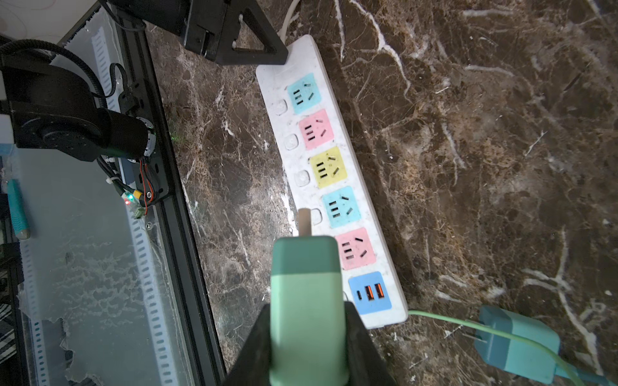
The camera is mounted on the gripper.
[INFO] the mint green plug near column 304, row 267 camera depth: 7.9cm.
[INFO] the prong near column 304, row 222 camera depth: 10.3cm.
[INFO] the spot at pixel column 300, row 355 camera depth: 7.0cm.
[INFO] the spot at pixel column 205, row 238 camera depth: 32.3cm.
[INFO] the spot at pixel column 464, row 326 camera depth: 21.1cm.
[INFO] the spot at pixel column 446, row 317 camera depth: 21.3cm.
